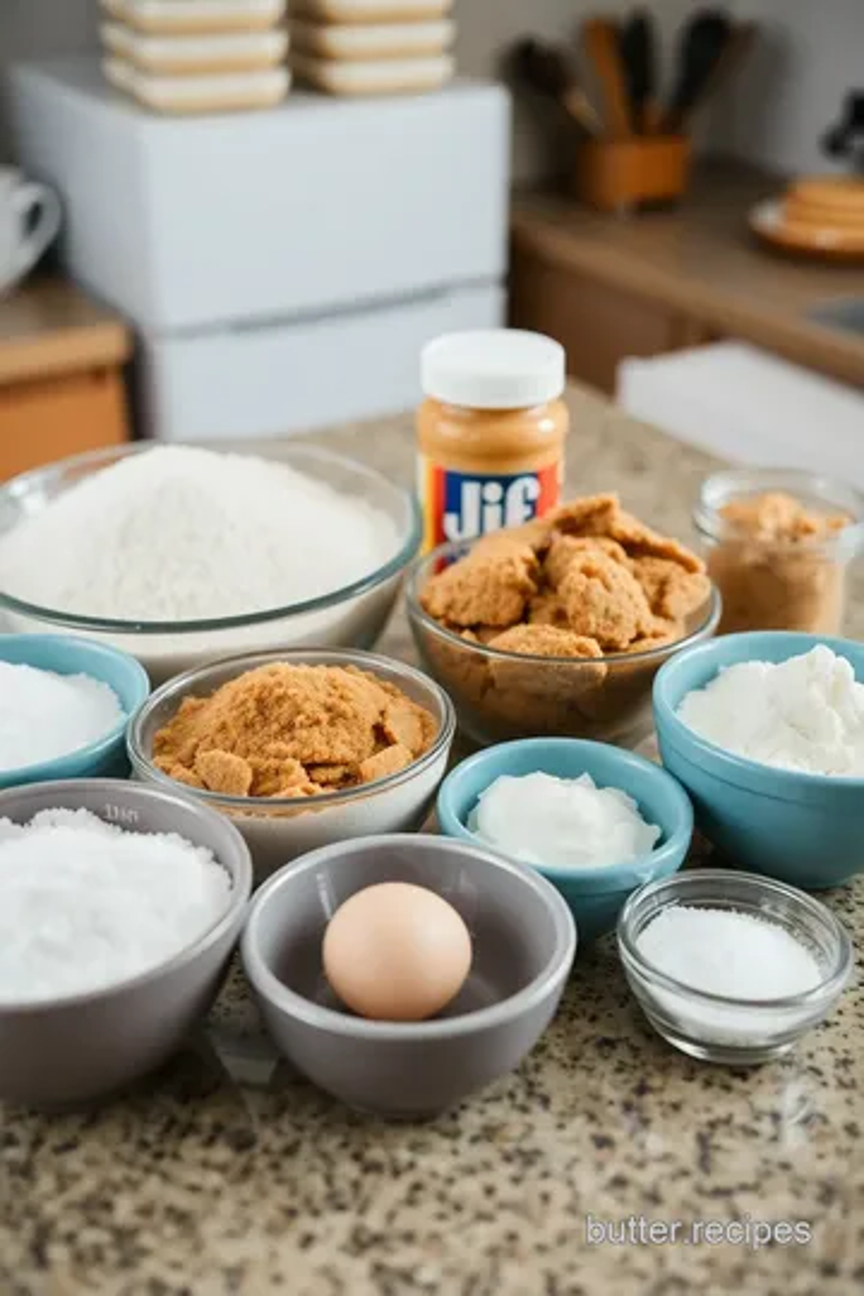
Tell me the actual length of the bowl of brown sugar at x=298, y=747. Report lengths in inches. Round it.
Approximately 5 in
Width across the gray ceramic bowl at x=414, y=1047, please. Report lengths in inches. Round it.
Approximately 5 in
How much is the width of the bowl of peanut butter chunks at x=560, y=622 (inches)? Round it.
Approximately 5 in
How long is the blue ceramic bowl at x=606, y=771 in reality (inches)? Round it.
Approximately 4 in
